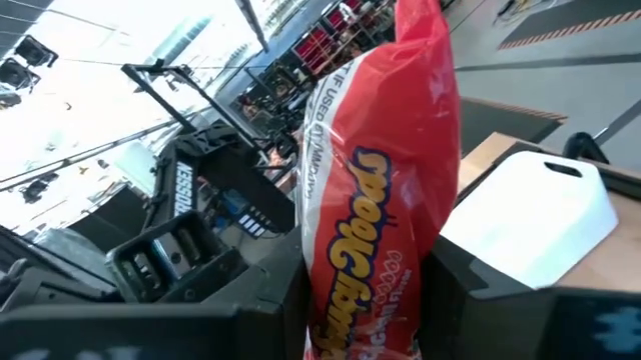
Tell me if point (40, 58) is farther away than point (229, 287). Yes or no?
yes
Of the two, point (571, 17) and point (625, 99), which is closest to the camera? Use a full sentence.
In this photo, of point (571, 17) and point (625, 99), the one closer to the camera is point (625, 99).
How far from the camera would you say point (281, 21) is? Use a full sentence.
Point (281, 21) lies at roughly 14.7 feet from the camera.
How far is point (285, 50) from where the picture was taken? Use a full sentence.
Judging by eye, point (285, 50) is 14.9 feet from the camera.
From point (40, 58), how far is point (281, 21)? Use a full sentence.
The segment joining point (40, 58) and point (281, 21) has a length of 9.1 feet.
